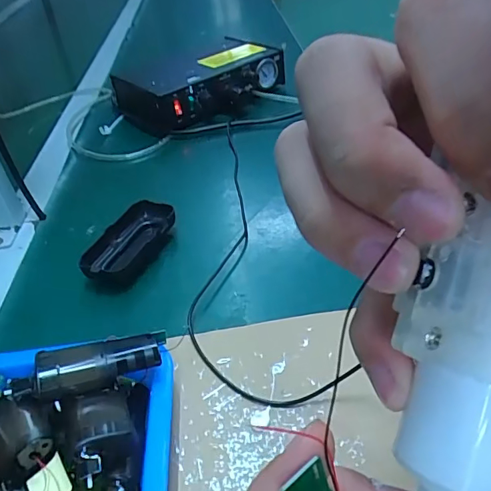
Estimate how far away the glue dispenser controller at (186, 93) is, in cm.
73.5
